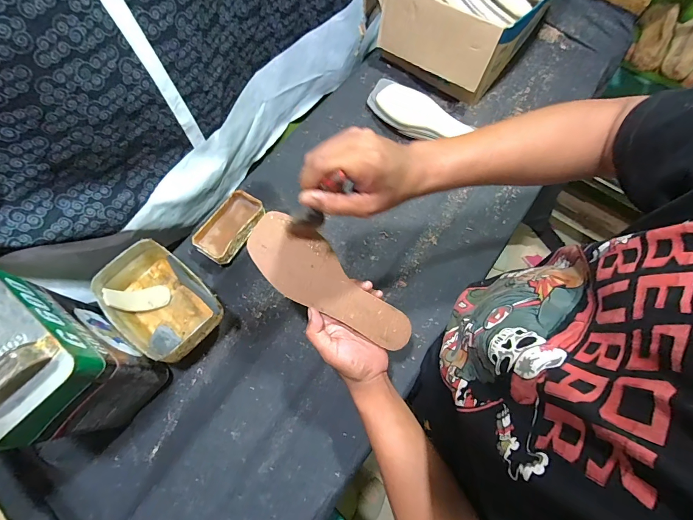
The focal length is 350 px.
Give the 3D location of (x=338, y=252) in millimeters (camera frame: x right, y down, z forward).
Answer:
(-15, -14, 631)

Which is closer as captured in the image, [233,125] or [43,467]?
[43,467]

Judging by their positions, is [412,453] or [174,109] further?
[174,109]

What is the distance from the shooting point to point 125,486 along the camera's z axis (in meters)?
0.514

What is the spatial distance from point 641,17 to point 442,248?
86.7cm

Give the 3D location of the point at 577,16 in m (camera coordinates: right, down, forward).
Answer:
(0.565, -0.596, 0.865)

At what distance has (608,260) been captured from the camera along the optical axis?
0.938 feet

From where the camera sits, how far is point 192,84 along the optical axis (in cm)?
66.1

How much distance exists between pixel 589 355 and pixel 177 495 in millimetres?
545

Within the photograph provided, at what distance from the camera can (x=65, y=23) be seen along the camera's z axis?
1.481 feet

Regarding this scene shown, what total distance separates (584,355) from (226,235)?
0.548 m

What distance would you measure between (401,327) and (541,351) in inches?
7.93

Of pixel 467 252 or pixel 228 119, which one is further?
pixel 228 119

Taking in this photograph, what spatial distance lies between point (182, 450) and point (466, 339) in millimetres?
441

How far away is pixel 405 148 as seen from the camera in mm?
357

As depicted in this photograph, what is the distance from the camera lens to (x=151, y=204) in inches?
28.51

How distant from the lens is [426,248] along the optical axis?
645 millimetres

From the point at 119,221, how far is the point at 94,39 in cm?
30.3

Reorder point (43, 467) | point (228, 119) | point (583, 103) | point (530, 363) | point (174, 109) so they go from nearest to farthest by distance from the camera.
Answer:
1. point (530, 363)
2. point (583, 103)
3. point (43, 467)
4. point (174, 109)
5. point (228, 119)

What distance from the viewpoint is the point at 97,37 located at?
492mm

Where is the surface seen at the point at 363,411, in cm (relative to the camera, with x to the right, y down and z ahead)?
(2.1, 18.2, 42.6)

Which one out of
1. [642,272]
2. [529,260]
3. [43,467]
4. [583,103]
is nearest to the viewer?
[642,272]

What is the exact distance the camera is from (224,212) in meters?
0.632
